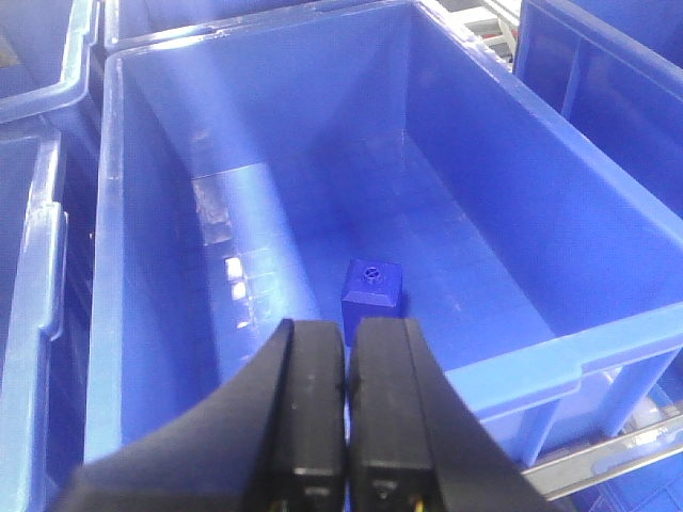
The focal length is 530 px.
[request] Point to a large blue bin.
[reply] (161, 139)
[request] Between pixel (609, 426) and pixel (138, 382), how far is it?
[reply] 31.0 cm
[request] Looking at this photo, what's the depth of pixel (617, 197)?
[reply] 34.1 cm
